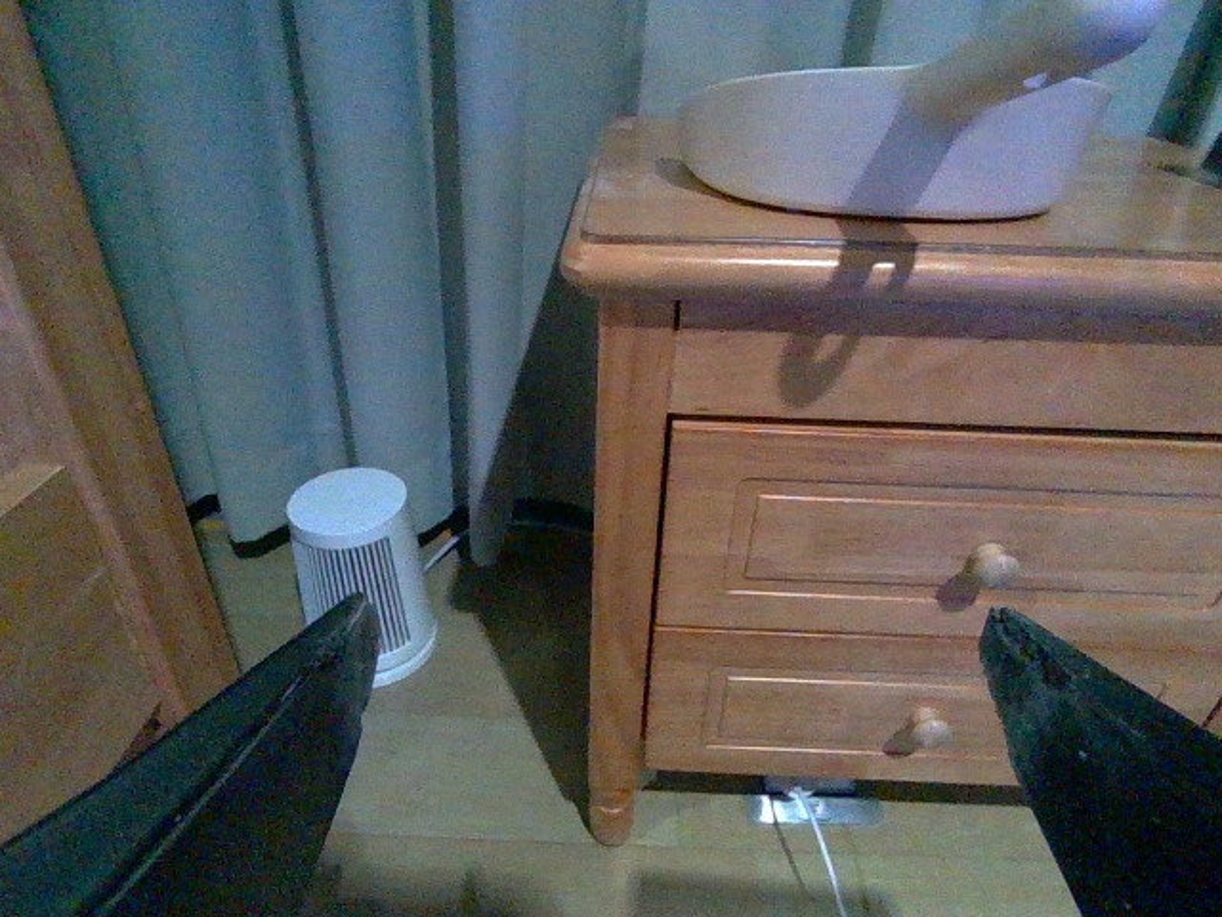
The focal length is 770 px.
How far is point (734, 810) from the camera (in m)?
0.662
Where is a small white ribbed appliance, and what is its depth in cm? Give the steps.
Pixel: (361, 566)
Edge pixels: (298, 591), (423, 564)
Size in the image = √((423 − 298)² + (591 − 564)²) = 128 px
Physical size ≈ 12.4 cm
Distance from the camera = focal length × physical size ÷ size in the image = 770 × 12.4 ÷ 128 = 74.6 cm
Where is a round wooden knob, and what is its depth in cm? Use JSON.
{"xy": [990, 566], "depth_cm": 43.1}
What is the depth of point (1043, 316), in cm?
35.8
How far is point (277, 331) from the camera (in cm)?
81.1
